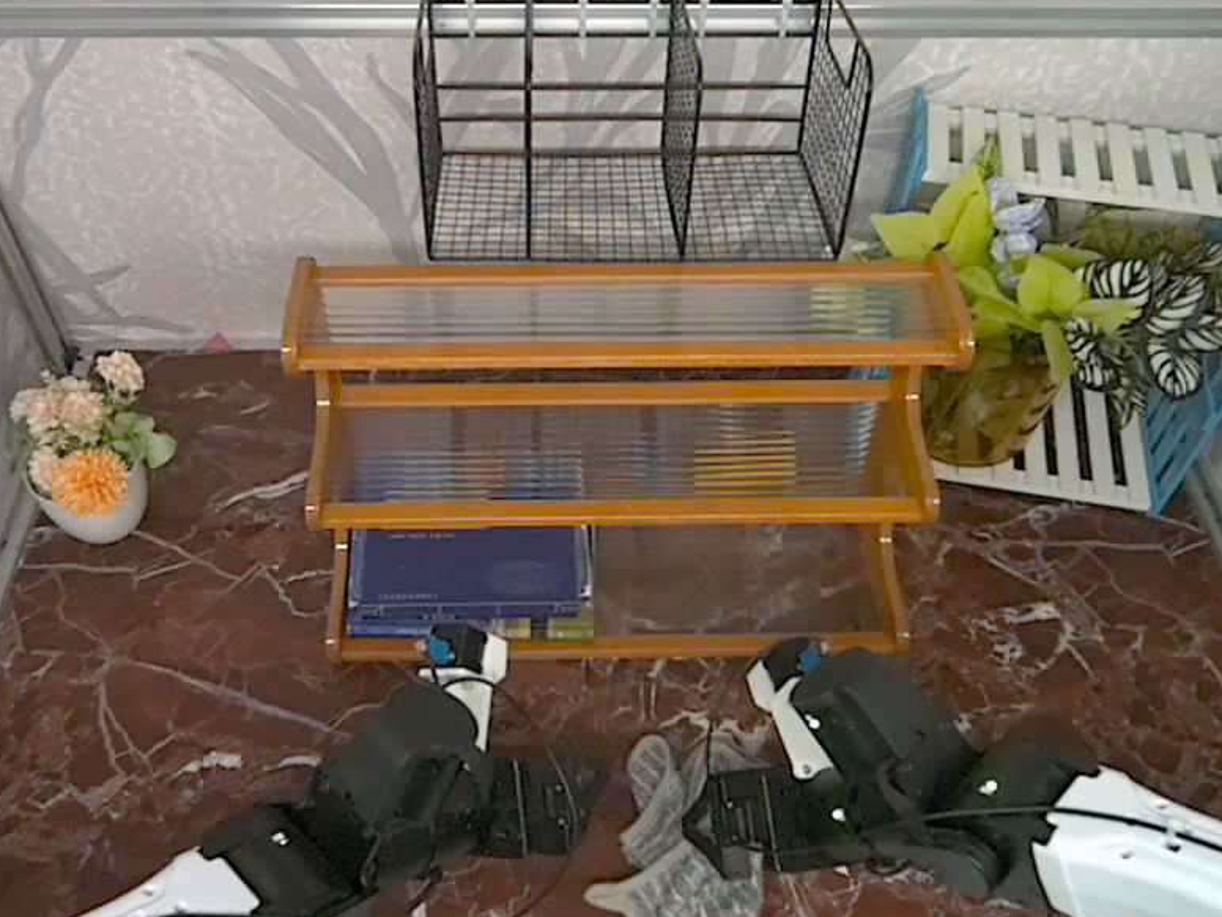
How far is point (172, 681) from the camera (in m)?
0.99
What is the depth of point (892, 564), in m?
1.01
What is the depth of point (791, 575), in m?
1.05
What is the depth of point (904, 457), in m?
0.93
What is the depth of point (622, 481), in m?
1.12
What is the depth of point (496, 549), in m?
1.01
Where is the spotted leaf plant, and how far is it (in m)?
(1183, 319), 0.899 m
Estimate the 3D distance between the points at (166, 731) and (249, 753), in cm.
7.8
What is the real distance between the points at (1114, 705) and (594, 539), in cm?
46.0
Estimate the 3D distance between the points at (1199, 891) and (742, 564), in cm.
56.2
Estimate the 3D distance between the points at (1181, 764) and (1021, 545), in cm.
22.9
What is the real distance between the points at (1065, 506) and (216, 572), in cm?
80.1
